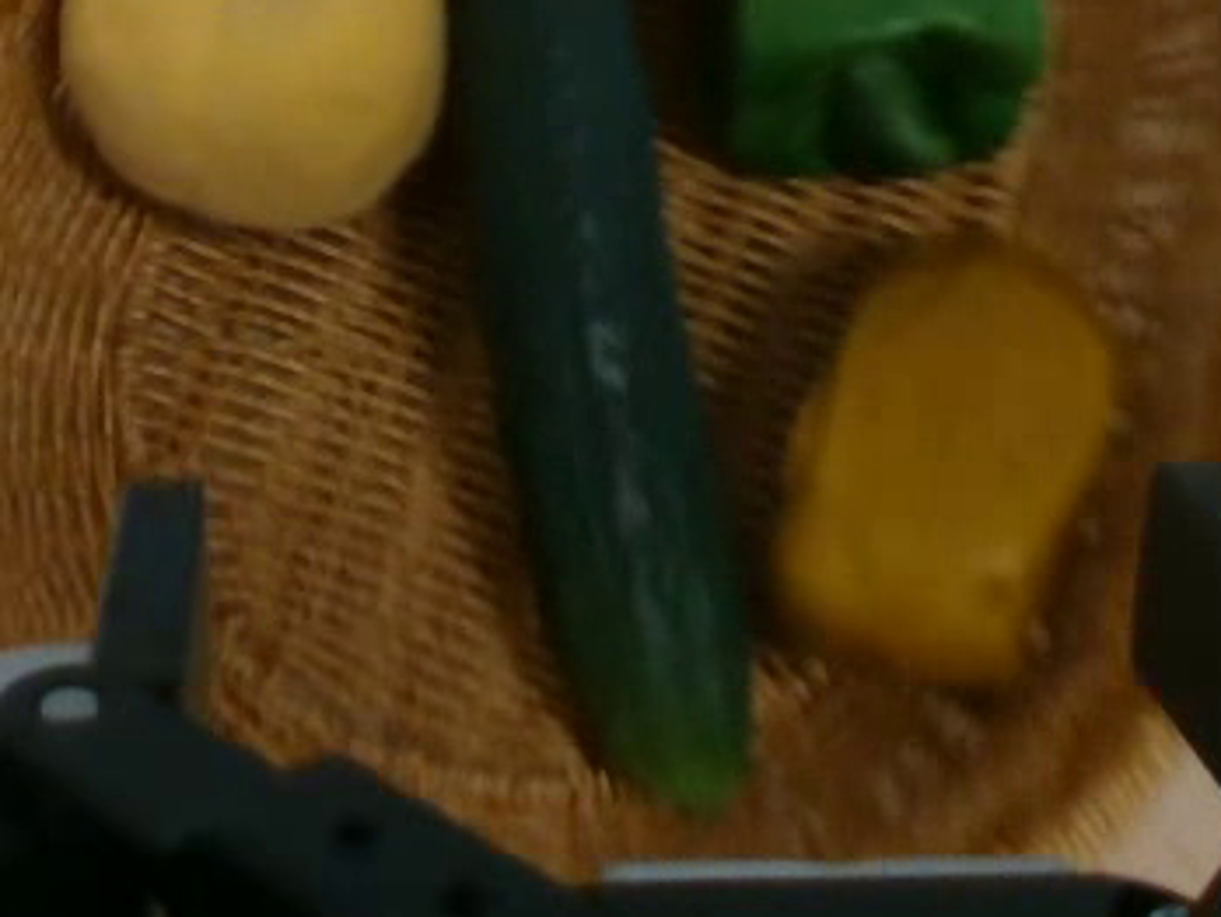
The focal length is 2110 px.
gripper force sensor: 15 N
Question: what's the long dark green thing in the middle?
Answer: a cucumber

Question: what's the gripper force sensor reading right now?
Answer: the gripper force sensor reads 15 N.

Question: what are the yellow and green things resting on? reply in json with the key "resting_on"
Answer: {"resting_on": "brown woven wicker surface"}

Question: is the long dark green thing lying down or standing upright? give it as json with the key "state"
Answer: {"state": "lying down"}

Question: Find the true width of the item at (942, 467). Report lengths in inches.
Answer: About 2.0 inches, judging by the image.

